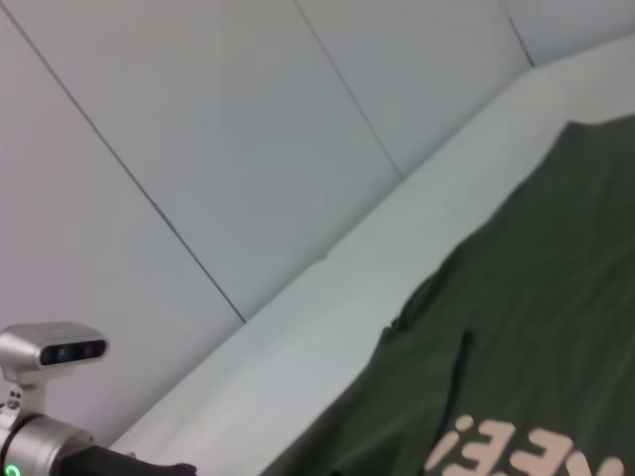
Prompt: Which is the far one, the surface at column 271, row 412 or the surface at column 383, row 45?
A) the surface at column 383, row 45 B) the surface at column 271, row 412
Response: A

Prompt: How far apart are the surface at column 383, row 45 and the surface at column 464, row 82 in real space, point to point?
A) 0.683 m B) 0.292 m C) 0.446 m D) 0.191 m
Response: D

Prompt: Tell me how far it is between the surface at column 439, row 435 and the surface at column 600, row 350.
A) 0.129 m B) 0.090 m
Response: A

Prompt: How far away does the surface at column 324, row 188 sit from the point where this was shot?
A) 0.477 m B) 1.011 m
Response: B

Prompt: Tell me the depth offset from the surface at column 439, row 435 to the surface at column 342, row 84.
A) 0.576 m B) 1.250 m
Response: A

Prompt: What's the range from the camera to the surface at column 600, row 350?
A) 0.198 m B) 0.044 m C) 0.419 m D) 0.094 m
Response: C

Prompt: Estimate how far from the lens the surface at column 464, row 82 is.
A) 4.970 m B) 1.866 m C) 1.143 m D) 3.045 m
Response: C

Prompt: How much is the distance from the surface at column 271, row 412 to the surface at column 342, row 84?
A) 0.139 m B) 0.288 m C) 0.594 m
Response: C

